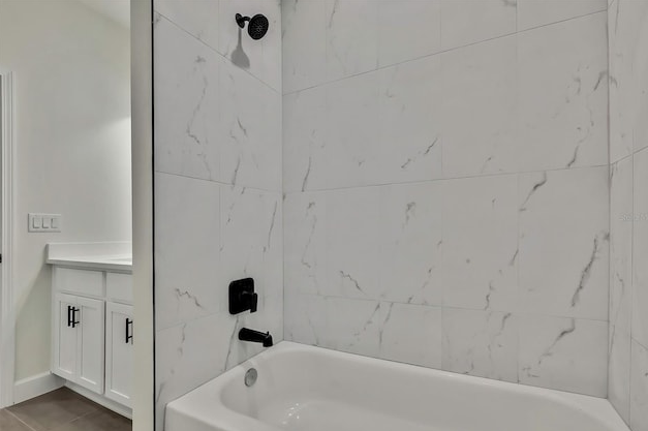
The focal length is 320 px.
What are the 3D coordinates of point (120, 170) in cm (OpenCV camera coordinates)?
(-170, -38, 271)

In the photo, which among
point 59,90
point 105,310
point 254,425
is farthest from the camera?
point 59,90

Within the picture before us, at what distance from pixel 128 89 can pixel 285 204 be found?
6.92ft

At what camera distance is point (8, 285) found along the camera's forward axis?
206cm

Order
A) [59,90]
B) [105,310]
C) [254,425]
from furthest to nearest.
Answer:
[59,90]
[105,310]
[254,425]

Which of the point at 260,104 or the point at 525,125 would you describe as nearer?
the point at 525,125

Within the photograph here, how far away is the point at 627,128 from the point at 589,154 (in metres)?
0.17

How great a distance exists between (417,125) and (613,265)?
84 centimetres

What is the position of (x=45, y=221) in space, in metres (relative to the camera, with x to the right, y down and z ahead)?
(-1.92, 0.04, 2.23)

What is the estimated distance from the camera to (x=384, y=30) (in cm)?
145

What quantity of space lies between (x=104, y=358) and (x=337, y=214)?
5.34 feet

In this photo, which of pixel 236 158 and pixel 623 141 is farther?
pixel 236 158

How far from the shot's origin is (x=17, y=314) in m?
2.10

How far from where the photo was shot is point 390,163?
4.67 ft

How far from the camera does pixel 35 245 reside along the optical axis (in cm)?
218

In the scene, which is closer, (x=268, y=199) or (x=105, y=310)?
(x=268, y=199)

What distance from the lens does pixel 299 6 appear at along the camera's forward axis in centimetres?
167

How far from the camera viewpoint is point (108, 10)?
101 inches

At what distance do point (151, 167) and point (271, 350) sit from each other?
0.97 metres

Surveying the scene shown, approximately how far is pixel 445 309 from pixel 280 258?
827 mm

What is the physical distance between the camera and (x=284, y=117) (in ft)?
5.58

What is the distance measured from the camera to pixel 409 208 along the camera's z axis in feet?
4.51

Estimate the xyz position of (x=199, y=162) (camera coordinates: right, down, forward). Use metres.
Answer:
(-0.46, -0.20, 1.21)
